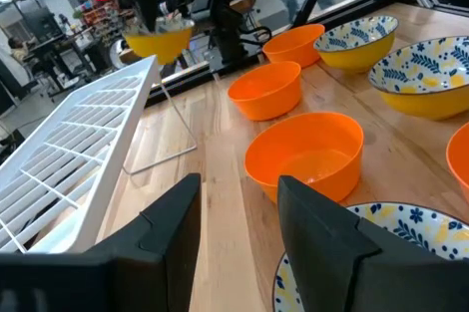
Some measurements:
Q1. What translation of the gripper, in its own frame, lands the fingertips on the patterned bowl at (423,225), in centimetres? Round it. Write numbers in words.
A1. twelve centimetres to the right, then seven centimetres down, then eight centimetres forward

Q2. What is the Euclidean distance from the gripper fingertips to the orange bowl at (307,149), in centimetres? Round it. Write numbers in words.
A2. twenty-nine centimetres

